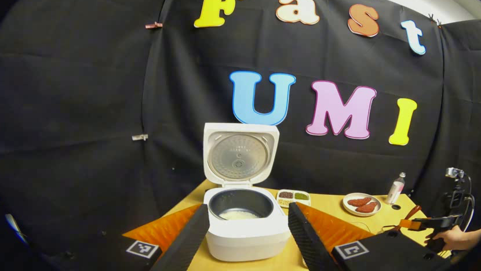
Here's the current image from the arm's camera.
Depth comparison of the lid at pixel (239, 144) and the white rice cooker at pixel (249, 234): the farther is the lid.
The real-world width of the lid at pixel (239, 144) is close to 9.3 inches.
